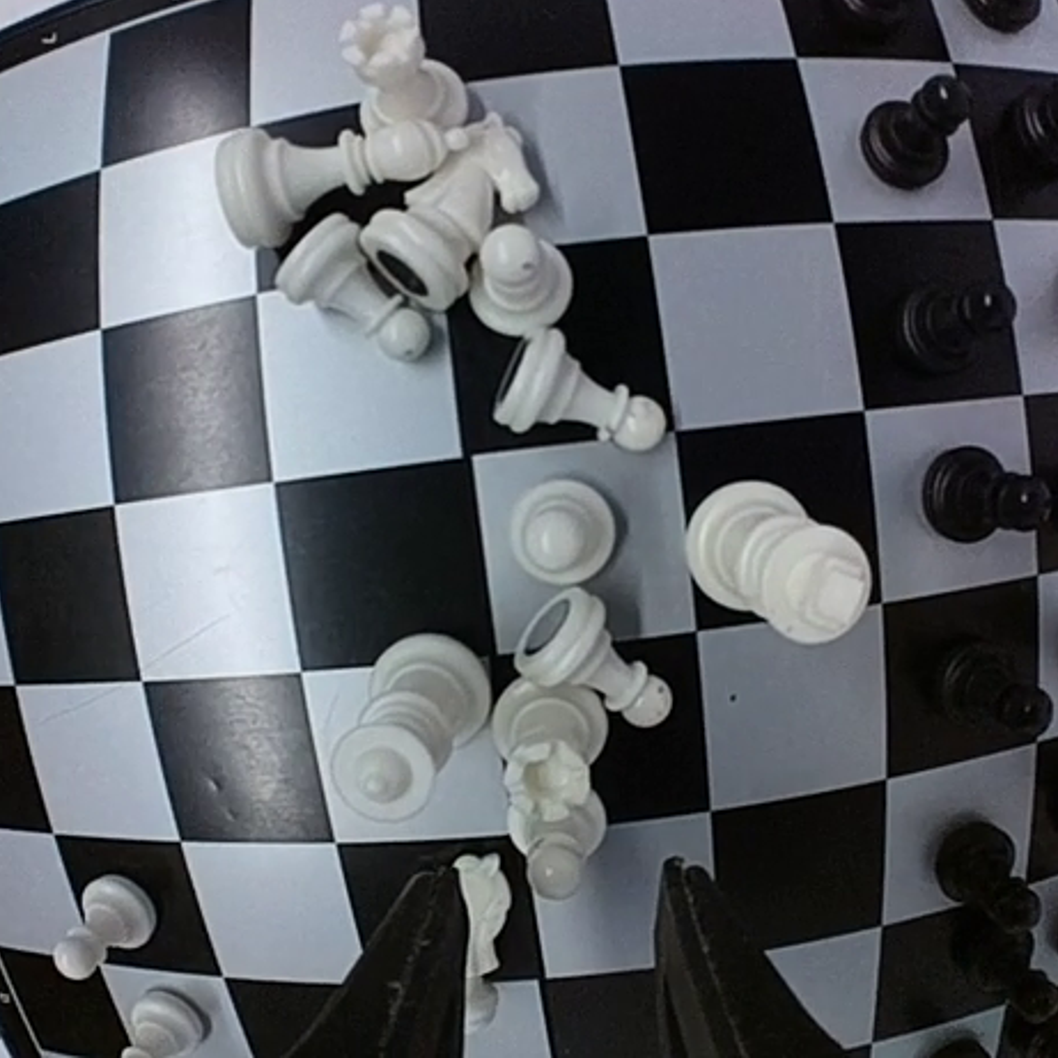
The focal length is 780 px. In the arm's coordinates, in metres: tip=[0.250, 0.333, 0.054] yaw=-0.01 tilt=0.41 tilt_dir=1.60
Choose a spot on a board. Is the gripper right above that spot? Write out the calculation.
Board: pixel (159, 506)
Spot straight below the gripper: (558, 878)
Error right in the image ≈ -0.067 m
Error up in the image ≈ 0.052 m
Image right, in the arm's axes = (cos(yaw), sin(yaw)) = (cos(-0.01), sin(-0.01)) = (1.000, -0.010)
Image up, in the arm's axes = (-sin(yaw), cos(yaw)) = (0.010, 1.000)
Move = error right × image right + error up × image up = -0.067 × (1.000, -0.010) + 0.052 × (0.010, 1.000) = (-0.066, 0.053) m
Target = tip + move = (0.250, 0.333) + (-0.066, 0.053) = (0.184, 0.386) m
Distance to move = √((-0.066)² + 0.053²) = 0.085 m
Lined up (within 0.02 m)? 0.085 ≥ 0.02, so no
